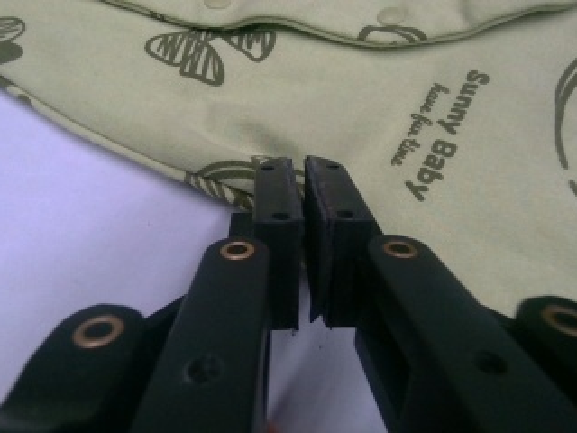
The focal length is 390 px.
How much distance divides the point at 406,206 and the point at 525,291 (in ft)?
0.155

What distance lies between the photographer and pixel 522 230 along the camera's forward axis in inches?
5.45

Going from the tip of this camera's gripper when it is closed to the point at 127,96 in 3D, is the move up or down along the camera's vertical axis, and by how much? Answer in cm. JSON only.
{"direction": "up", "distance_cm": 3.5}

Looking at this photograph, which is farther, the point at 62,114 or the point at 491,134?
the point at 491,134

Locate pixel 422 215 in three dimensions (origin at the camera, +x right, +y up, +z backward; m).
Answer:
(0.045, 0.000, -0.134)

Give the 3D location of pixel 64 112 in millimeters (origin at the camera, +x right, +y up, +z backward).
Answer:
(-71, 33, -121)

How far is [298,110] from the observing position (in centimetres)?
14.3

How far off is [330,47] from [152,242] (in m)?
0.101

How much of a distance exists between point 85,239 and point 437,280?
10.8 cm

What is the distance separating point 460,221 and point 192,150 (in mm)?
93

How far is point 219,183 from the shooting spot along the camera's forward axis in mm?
122

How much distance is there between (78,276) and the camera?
0.398 feet

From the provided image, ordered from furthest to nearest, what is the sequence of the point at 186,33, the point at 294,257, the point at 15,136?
the point at 186,33, the point at 15,136, the point at 294,257

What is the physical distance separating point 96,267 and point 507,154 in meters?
0.153

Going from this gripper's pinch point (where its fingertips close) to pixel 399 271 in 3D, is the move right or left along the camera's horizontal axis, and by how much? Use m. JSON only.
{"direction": "right", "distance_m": 0.019}

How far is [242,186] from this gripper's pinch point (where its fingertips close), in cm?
2.2

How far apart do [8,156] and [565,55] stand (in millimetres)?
218

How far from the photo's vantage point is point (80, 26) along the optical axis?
13.5 cm

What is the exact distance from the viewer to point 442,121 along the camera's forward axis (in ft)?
0.498

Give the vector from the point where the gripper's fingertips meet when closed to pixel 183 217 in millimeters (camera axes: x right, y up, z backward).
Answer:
(-34, -5, -13)

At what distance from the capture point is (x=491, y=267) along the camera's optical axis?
13.1 centimetres

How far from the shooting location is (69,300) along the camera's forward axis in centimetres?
11.9

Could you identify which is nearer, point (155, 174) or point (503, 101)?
point (155, 174)

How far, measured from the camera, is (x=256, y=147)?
0.134 meters

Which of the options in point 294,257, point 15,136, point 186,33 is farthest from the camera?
point 186,33

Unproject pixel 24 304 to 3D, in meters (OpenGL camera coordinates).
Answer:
(-0.081, -0.027, -0.116)

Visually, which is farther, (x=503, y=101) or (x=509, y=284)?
(x=503, y=101)
